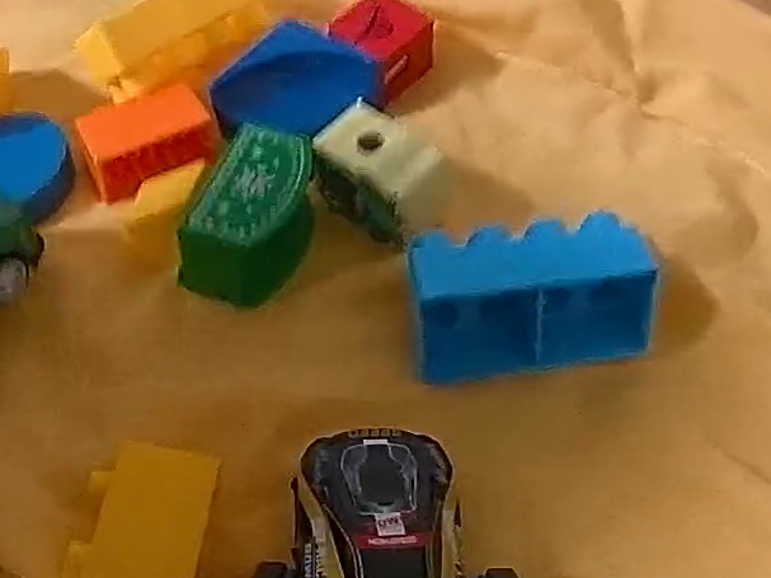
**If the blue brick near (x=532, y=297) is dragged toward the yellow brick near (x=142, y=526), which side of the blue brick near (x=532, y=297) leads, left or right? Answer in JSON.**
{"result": "left"}

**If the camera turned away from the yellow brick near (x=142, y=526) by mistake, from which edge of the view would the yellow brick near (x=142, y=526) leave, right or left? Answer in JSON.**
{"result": "left"}

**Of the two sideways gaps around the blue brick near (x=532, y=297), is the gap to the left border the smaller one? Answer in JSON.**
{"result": "no"}

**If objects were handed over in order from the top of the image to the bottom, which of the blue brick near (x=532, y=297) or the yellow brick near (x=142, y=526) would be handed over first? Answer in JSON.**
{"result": "the blue brick"}

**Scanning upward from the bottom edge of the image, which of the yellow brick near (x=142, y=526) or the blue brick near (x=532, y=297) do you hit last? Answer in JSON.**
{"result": "the blue brick"}

